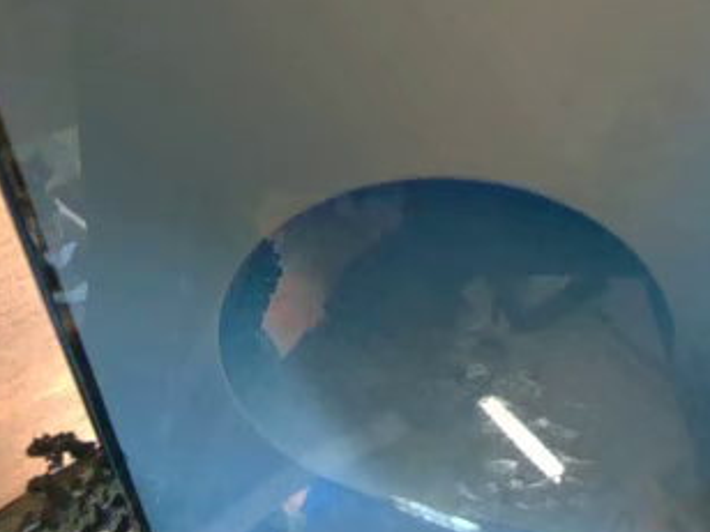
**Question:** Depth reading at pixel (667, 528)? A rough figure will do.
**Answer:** approx. 87 millimeters

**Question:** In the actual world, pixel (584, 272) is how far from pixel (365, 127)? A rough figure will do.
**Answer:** approx. 25 millimeters

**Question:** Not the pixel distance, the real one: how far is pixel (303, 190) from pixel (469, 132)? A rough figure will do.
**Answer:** approx. 16 millimeters

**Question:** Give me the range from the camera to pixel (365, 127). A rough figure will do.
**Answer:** approx. 65 millimeters

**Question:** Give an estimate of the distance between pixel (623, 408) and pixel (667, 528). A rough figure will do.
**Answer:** approx. 20 millimeters

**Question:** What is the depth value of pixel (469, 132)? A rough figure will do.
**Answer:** approx. 63 millimeters

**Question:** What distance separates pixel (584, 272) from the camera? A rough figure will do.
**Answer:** approx. 69 millimeters

